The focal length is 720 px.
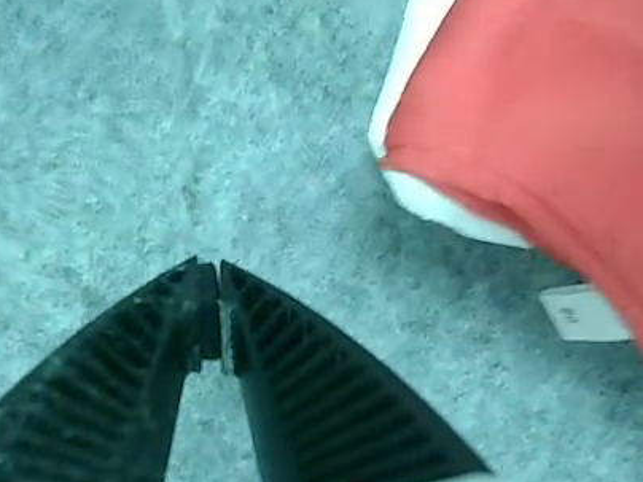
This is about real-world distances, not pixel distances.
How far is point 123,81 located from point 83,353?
0.240 ft

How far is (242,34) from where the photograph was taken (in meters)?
0.157

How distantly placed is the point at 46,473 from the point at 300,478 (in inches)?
1.18

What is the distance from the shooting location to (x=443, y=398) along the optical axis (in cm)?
19.7

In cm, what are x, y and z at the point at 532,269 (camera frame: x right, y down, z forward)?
(5.3, 0.7, 18.9)

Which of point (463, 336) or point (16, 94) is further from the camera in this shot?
point (463, 336)

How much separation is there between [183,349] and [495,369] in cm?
10.5

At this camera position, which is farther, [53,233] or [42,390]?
[53,233]

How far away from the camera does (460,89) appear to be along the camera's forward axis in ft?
0.397

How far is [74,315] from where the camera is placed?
0.567 ft

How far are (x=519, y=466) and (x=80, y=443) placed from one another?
5.87 inches

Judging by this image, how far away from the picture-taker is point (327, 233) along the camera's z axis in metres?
0.176

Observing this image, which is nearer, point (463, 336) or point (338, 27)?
point (338, 27)

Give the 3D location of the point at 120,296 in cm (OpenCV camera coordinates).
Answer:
(-4.9, 1.4, 17.3)

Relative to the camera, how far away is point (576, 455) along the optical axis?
8.26 inches

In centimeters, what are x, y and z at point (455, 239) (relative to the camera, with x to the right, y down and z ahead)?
(3.3, -0.1, 18.2)

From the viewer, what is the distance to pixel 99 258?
0.169 m

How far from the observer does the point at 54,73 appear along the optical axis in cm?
15.3

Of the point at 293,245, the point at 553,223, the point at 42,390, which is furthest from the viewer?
the point at 293,245

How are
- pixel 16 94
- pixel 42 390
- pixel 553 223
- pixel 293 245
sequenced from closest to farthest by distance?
pixel 42 390 → pixel 553 223 → pixel 16 94 → pixel 293 245

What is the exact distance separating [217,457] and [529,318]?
0.088 m

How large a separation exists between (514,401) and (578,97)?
102 millimetres

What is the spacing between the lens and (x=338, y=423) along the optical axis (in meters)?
0.097
